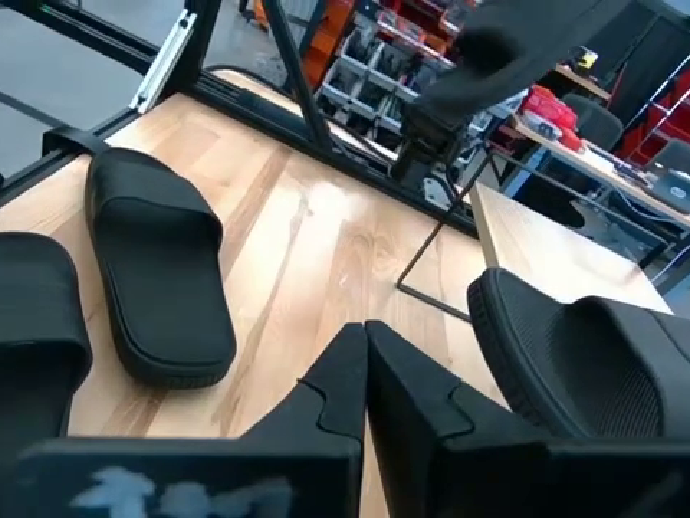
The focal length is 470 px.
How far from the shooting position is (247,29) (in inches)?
122.50

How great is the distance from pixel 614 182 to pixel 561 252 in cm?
198.5

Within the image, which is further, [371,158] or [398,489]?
[371,158]

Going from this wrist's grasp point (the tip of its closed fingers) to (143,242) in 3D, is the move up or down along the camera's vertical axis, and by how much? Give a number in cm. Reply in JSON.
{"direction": "up", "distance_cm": 3.1}

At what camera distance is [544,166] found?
2485 millimetres

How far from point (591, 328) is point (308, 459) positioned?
24.0 cm

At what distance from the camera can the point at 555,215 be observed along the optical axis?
8.903 feet

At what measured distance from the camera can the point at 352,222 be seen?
58.4 cm

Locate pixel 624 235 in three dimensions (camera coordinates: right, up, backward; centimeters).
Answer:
(171.7, 14.6, -296.4)

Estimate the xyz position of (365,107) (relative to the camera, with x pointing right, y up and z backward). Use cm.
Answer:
(8.9, 67.6, -208.5)

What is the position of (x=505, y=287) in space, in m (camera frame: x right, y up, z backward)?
(0.079, -0.014, -0.237)

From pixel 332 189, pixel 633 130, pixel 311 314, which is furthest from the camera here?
pixel 633 130

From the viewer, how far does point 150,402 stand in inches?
11.34

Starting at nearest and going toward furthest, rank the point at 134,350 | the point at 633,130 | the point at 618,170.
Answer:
the point at 134,350, the point at 618,170, the point at 633,130

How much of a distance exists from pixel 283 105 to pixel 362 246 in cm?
29.6

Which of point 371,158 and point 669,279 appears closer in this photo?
point 371,158

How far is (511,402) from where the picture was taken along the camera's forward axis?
0.677ft

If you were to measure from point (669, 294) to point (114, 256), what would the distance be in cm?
294.8

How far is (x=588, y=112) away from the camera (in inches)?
103.17

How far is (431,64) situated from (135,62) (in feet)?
5.504

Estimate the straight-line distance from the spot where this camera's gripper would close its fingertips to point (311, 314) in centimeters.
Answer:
31.5

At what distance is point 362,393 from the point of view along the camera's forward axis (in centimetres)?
7.0

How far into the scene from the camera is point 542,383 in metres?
0.202

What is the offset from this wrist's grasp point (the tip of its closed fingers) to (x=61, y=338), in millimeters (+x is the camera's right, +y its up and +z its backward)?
(-150, -23, -121)

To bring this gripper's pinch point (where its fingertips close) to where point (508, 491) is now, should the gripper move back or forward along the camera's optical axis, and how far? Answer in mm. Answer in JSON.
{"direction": "back", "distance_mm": 67}

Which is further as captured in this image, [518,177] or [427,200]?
[518,177]

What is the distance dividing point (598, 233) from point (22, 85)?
321.6cm
